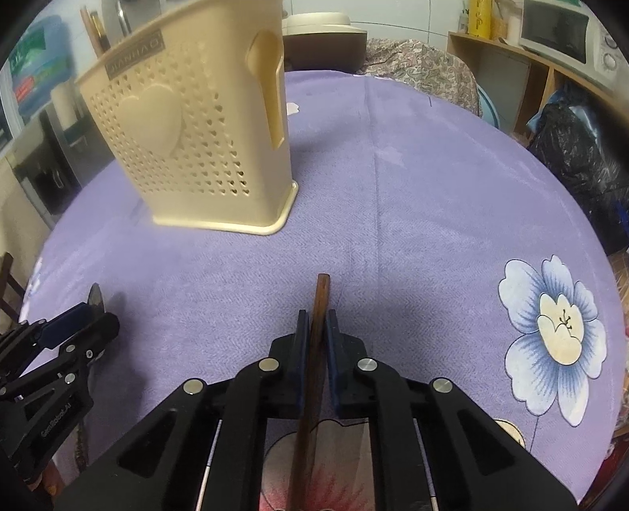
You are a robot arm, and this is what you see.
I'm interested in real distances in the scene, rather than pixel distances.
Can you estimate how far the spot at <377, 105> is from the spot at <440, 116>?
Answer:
approx. 0.097 m
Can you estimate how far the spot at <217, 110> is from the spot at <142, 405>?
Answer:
approx. 0.171 m
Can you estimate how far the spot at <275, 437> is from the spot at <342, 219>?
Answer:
approx. 0.145 m
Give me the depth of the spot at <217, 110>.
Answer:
approx. 0.098 m
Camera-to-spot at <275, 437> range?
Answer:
approx. 0.094 m
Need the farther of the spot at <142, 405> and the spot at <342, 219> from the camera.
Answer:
the spot at <342, 219>
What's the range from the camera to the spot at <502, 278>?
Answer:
approx. 0.134 m
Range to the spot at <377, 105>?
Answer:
approx. 0.304 m
